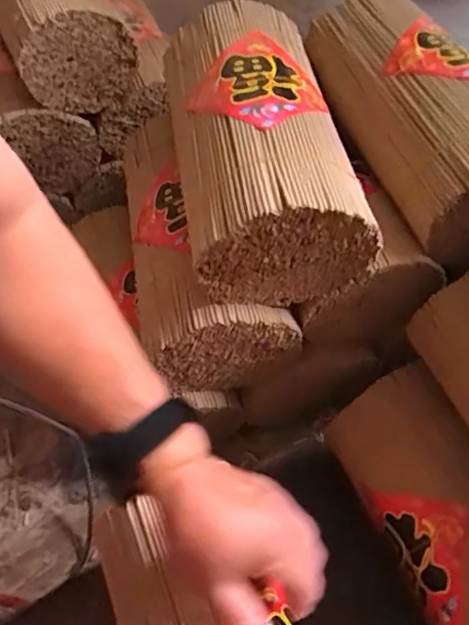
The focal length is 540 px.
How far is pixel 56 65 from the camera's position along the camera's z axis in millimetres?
653

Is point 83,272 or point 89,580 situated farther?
point 89,580

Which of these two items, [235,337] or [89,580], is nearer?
[235,337]

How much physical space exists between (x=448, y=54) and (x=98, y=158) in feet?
1.524

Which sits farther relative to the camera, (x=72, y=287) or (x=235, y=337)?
(x=235, y=337)

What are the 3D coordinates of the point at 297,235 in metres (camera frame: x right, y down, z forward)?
(0.049, -0.058, 0.410)

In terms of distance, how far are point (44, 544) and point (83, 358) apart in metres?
0.349

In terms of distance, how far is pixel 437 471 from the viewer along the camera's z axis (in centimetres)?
49.6

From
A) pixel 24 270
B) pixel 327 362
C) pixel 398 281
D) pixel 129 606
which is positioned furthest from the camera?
pixel 327 362

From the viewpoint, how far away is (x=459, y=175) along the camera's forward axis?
0.441 metres

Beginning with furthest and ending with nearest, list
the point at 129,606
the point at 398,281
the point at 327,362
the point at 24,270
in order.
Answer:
1. the point at 327,362
2. the point at 398,281
3. the point at 129,606
4. the point at 24,270

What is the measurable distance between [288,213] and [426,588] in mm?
316

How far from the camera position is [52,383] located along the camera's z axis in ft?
1.049

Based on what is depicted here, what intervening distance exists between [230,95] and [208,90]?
3.8 centimetres

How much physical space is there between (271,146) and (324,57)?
9.02 inches

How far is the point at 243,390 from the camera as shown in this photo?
563 millimetres

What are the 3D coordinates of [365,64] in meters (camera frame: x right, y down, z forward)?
(0.135, -0.255, 0.556)

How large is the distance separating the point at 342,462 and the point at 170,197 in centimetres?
32.4

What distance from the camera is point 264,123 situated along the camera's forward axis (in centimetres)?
45.8

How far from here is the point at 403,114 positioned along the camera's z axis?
0.494 m

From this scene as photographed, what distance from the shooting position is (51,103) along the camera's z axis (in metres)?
0.690

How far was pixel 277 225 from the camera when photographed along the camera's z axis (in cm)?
39.7

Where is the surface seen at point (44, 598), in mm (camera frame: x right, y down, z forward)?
(-188, 284, 543)
